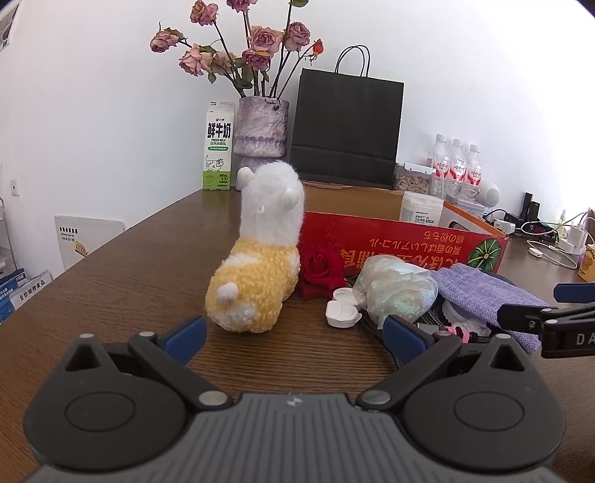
**Question:** how far away is the point at 467,210 from the camera in this shot
[A] 92.1 centimetres
[B] 28.1 centimetres
[C] 62.0 centimetres
[D] 41.8 centimetres
**Answer:** C

**Question:** how far away is the point at 178,33 from the camera in this shot
[A] 46.6 centimetres
[B] 420.4 centimetres
[C] 97.0 centimetres
[D] 201.9 centimetres
**Answer:** A

**Question:** how far away is the point at 132,357 from the camera in this shot
[A] 7.9 centimetres
[B] 4.3 centimetres
[C] 2.3 centimetres
**Answer:** A

**Question:** how far away is the point at 273,370 from the camera in this shot
[A] 3.6 centimetres
[B] 17.1 centimetres
[C] 7.8 centimetres
[D] 37.5 centimetres
**Answer:** B

**Question:** how far away is the point at 84,102 from the camera in this shot
[A] 67.4 centimetres
[B] 132.2 centimetres
[C] 34.3 centimetres
**Answer:** A

**Question:** how far away is the point at 393,148 from the camera in this shot
[A] 28.9 centimetres
[B] 60.0 centimetres
**Answer:** B

